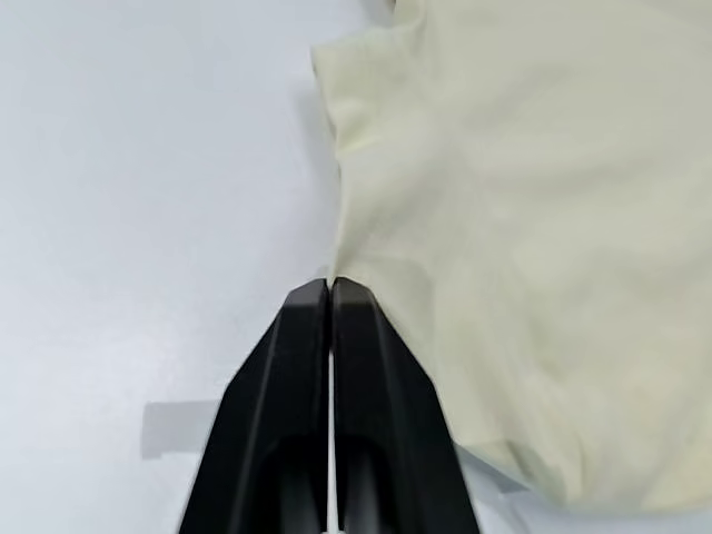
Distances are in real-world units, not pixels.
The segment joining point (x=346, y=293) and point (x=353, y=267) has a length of 0.031 m.
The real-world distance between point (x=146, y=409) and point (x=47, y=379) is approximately 0.034 m.
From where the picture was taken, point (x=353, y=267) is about 0.110 m away.
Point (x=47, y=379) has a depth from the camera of 0.116 m.
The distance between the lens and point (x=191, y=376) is 0.125 m.
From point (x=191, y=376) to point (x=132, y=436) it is 0.026 m.
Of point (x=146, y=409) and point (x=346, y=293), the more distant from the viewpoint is point (x=146, y=409).
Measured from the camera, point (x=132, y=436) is 0.117 m away.
